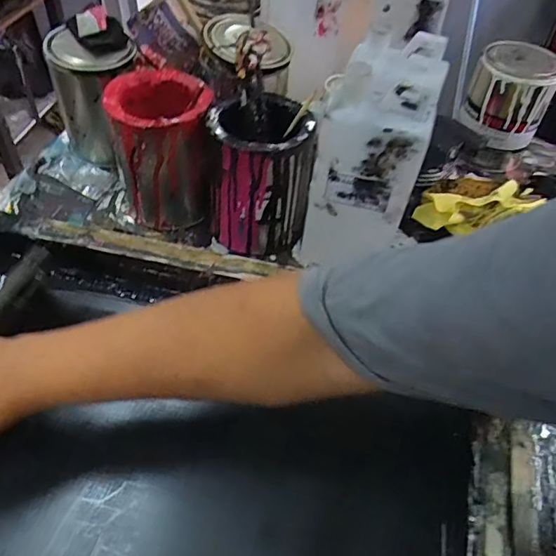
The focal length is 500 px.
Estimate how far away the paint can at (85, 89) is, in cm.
63.5
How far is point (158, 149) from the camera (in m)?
0.511
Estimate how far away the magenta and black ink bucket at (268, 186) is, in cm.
54.4
